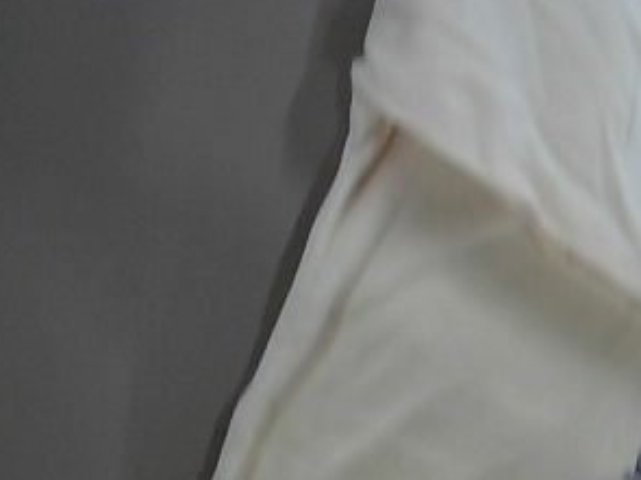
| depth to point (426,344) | 11.6 inches. |
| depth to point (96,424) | 11.0 inches. |
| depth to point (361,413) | 11.5 inches. |
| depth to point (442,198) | 11.8 inches. |
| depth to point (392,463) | 11.5 inches. |
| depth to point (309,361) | 11.5 inches. |
